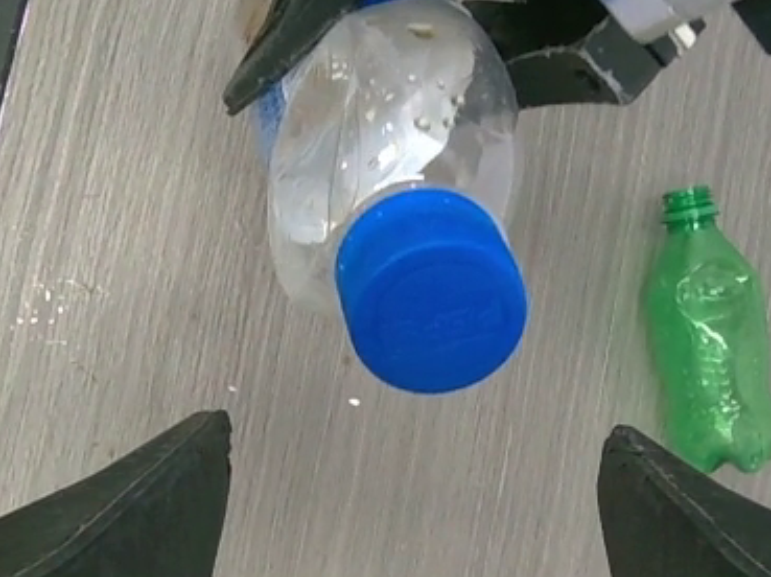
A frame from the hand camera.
In Hebrew reading order, which of the bottle @ [703, 302] or the blue cap @ [433, 297] would be read last?
the blue cap
If you had to nudge the bottle @ [703, 302] into the gripper's reach, which direction, right or left, in the camera frame would you nudge it?
left
Going from the bottom of the image toward the top, which do you get to later: the small green cap @ [684, 203] or the bottle @ [703, 302]?
the small green cap
Cutting away the image from the bottom up, is the blue cap @ [433, 297] gone before the small green cap @ [684, 203]?
yes
To get the small green cap @ [684, 203] sliding toward the blue cap @ [433, 297], which side of it do I hit, left or right, camera view?
right
Relative to the bottle @ [703, 302], does the blue cap @ [433, 297] belong to the background or the foreground of the shot?
the foreground
